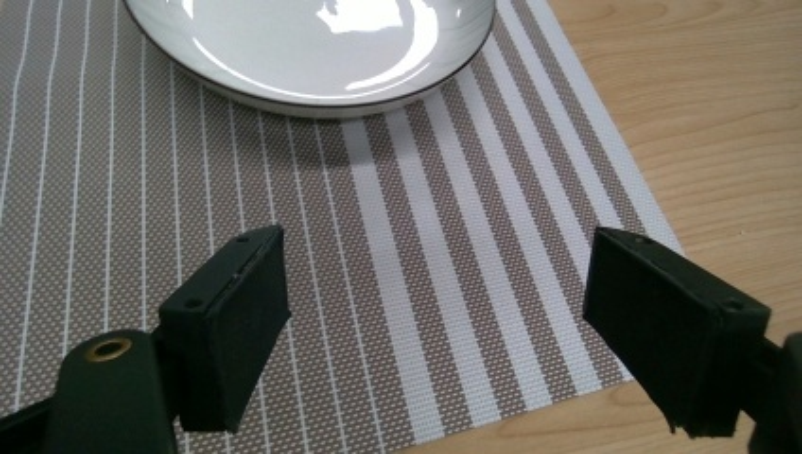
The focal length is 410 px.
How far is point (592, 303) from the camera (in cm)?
9.0
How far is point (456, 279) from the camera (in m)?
0.176
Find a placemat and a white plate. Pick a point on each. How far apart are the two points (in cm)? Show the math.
Placemat: at (437, 201), depth: about 19.1 cm
White plate: at (305, 57), depth: about 21.1 cm
Difference in the image plane: about 10.1 cm
Depth difference = 21.1 - 19.1 = 2.0 cm
Total distance = sqrt(difference in the image plane^2 + depth difference^2) = sqrt(10.1^2 + 2.0^2) = 10.3 cm
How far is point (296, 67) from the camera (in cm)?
20.6
